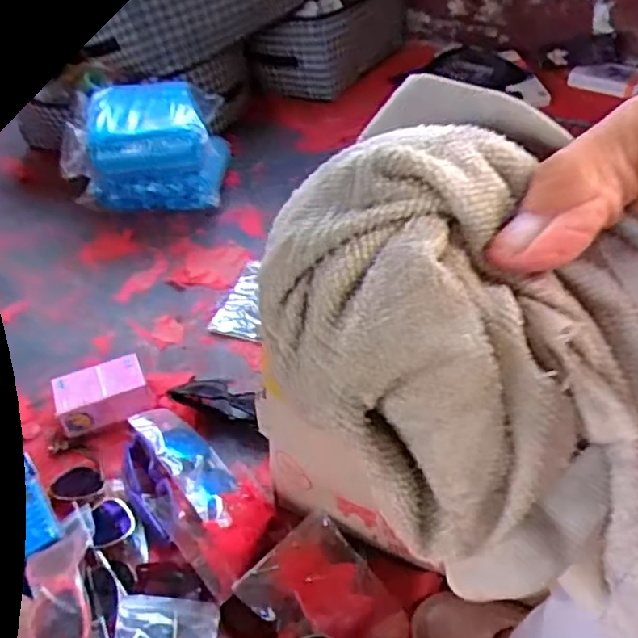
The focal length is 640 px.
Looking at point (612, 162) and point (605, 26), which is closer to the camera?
point (612, 162)

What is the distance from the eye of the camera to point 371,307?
13.6 cm

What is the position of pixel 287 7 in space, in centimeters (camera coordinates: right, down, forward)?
(-5.9, -59.5, 122.6)

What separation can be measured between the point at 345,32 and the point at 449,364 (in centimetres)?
138.2

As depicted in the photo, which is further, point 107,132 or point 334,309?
point 107,132

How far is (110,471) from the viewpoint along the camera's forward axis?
28.72 inches

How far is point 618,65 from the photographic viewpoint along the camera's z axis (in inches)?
56.70

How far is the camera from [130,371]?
808 mm

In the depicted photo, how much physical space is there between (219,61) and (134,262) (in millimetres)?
413

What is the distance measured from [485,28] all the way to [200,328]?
1109 mm

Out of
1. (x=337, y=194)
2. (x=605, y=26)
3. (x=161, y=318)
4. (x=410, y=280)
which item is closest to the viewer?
(x=410, y=280)

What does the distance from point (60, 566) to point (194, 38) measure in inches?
37.82

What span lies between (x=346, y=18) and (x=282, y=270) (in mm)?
1328

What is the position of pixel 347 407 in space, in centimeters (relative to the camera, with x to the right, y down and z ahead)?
(0.6, 1.9, 14.0)

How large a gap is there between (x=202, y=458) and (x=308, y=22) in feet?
3.104

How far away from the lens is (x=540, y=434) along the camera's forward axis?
0.459 ft

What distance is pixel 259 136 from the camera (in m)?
1.176

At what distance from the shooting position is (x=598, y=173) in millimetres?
149

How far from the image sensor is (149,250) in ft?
3.443

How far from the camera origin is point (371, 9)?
1355 millimetres

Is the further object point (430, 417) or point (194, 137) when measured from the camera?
point (194, 137)

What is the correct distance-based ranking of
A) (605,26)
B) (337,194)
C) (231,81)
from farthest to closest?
(605,26)
(231,81)
(337,194)

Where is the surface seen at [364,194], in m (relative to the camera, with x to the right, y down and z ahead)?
(0.011, -0.029, 0.149)
